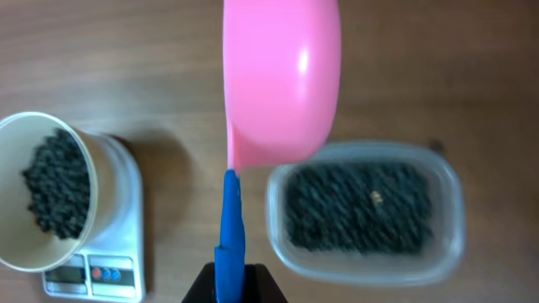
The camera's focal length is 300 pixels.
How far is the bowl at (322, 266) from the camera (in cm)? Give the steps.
True span: about 16.5 cm
Edge pixels: (267, 213), (464, 213)
Span in the image = 464 - 267 = 197 px
Distance from the camera = focal length * true span / span in the image = 300 * 16.5 / 197 = 25.1 cm
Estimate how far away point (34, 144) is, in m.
0.369
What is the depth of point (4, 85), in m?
0.459
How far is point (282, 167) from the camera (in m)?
0.282
